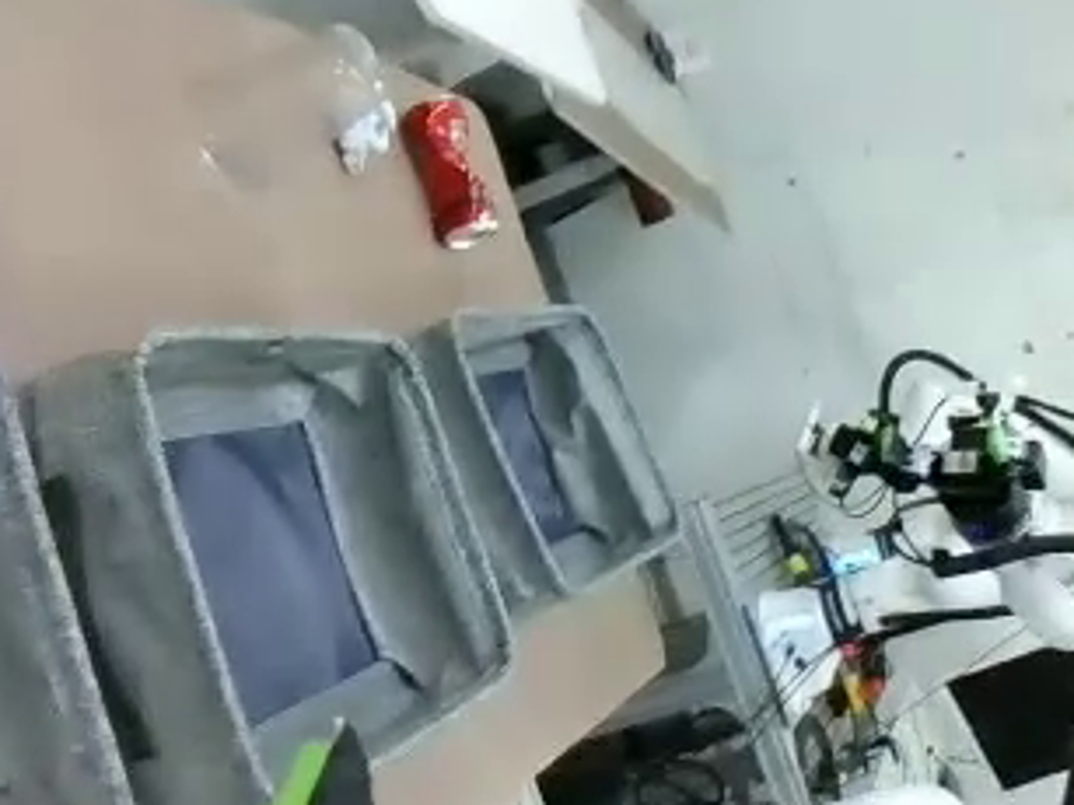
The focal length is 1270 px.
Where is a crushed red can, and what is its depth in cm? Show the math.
Location: (439, 127)
Endpoints: (431, 99), (467, 245)
Apparent size = √((467 - 431)² + (245 - 99)²) = 150 px
True size ≈ 13.0 cm
Depth = focal length × true size / apparent size = 1270 × 13.0 / 150 = 110.1 cm
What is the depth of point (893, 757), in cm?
252.2
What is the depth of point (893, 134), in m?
3.548
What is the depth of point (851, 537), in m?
2.416
